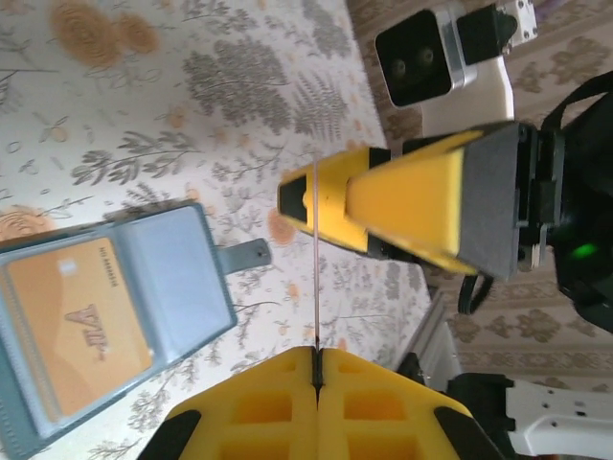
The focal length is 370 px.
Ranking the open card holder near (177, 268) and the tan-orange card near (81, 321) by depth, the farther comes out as the open card holder.
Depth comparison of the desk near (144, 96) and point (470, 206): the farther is the desk near (144, 96).
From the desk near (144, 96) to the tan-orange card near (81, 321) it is 167 mm.
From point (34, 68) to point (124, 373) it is 189 mm.
